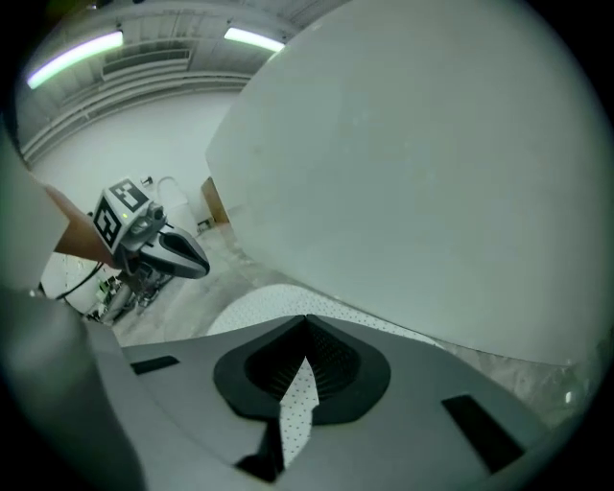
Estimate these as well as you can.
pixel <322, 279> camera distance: 0.40m.
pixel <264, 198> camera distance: 0.40m.
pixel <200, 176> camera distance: 2.19m.
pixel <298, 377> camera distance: 0.23m.
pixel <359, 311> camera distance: 0.34m.
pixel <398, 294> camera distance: 0.25m.
